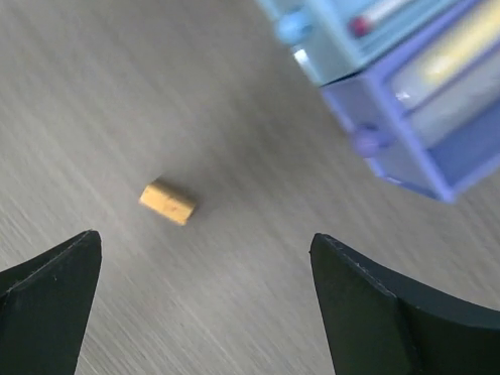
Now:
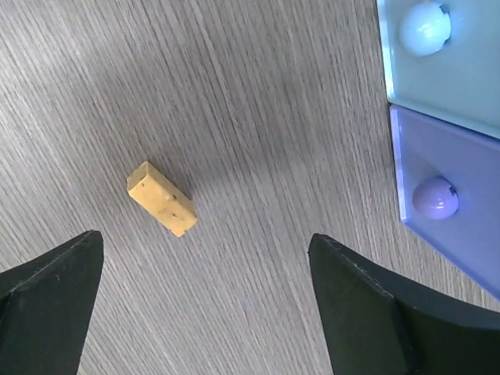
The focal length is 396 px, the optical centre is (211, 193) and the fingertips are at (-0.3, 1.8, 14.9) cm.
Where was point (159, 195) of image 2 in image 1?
[162, 196]
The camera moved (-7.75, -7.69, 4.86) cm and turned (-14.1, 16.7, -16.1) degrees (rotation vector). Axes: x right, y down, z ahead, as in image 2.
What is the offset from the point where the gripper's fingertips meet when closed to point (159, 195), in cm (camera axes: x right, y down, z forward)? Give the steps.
In image 1: (162, 196)
Lens distortion: small
Without the rotation = (162, 196) rotated by (14.1, -16.7, 16.1) degrees = (50, 60)
Shift in y = 60 − 195 = -135 px
Pixels from centre = 60 − 193 = -133 px
Depth = (focal length × move down − pixels from centre × move ahead) ÷ shift = (396 × (-7.69) − (-133) × 4.86) ÷ (-135) = (-3045.24 − (-646.38)) ÷ (-135) = -2398.86 ÷ (-135) = 17.8 cm
Right of the camera = (x − centre x) × depth ÷ focal length = (159 − 211) × 17.8 ÷ 396 = -2.3 cm
Down from the camera = (y − centre y) × depth ÷ focal length = (195 − 193) × 17.8 ÷ 396 = 0.1 cm
Offset = (right, down, depth) − fingertips = (-2.3, 0.1, 17.8) − (-0.3, 1.8, 14.9) = (-2.0, -1.7, 2.9) cm
Between the fingers? no
